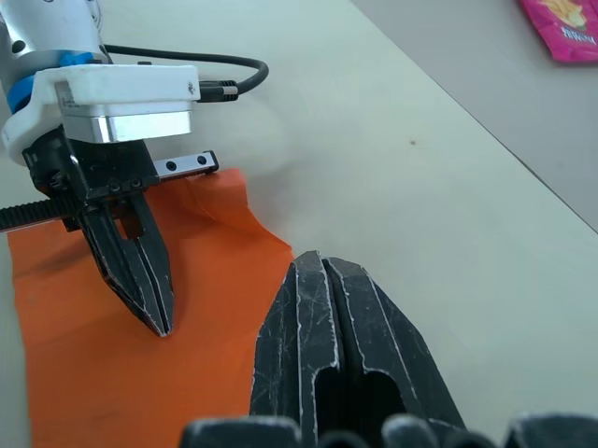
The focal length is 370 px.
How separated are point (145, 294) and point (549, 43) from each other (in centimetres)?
43.7

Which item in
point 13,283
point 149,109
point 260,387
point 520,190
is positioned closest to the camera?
point 260,387

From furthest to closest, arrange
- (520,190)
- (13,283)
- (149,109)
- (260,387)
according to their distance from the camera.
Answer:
(520,190)
(13,283)
(149,109)
(260,387)

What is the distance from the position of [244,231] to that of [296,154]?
76 mm

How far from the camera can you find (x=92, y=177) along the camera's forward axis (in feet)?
0.52

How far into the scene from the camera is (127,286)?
0.563 feet

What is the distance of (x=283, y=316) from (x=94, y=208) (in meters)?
0.13

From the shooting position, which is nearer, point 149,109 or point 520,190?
point 149,109

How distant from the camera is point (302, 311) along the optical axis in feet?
0.22

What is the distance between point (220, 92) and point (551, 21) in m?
0.38

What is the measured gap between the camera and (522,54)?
0.36 m

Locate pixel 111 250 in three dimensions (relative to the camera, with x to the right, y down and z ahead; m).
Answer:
(-0.088, 0.014, 0.170)

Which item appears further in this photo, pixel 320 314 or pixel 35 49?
pixel 35 49

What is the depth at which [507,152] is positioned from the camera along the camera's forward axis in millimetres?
291

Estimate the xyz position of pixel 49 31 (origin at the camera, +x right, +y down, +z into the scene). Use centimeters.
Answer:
(-11.5, -8.7, 16.5)

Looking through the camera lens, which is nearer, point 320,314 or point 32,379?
point 320,314

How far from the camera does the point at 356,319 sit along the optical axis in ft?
0.22

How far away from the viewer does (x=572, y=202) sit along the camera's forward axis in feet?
0.89

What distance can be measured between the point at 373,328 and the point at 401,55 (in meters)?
0.34

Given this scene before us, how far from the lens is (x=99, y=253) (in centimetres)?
16.8

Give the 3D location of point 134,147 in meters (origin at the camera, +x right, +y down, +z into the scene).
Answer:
(-0.079, -0.036, 0.174)

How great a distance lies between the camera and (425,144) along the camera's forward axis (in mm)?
286

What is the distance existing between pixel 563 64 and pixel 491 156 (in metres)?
0.17
